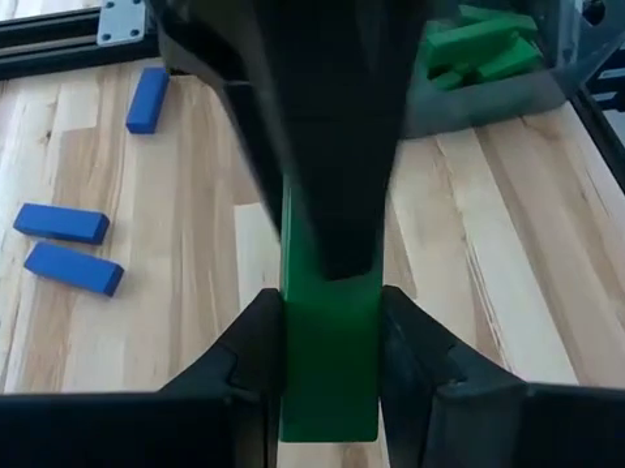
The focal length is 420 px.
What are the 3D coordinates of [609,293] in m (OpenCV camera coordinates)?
(0.215, 0.044, 0.319)

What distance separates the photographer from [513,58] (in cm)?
40.3

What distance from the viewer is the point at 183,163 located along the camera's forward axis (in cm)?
38.3

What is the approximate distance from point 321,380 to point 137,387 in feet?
0.795

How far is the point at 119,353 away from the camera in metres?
0.300

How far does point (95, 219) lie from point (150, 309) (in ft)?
0.301

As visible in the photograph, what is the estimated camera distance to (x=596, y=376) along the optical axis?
29.2cm

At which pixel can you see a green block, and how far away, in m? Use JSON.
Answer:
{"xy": [329, 372], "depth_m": 0.097}

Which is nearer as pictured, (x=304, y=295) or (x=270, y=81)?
(x=270, y=81)

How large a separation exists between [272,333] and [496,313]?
27.4 centimetres

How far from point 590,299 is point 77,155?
1.471 feet

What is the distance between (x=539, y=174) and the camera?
14.53 inches

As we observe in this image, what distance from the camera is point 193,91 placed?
1.398 feet

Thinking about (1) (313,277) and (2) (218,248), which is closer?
(1) (313,277)

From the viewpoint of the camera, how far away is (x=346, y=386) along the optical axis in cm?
9.7

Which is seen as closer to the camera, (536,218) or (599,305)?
(599,305)

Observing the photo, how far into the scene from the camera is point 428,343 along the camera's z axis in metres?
0.076

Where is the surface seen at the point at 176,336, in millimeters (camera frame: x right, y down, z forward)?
(-101, 76, 306)
